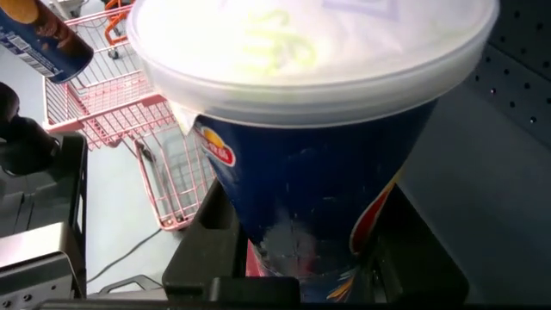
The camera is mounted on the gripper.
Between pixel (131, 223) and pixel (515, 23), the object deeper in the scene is pixel (131, 223).
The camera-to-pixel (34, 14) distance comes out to 309 mm.
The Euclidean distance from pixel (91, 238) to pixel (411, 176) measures 1327 mm.
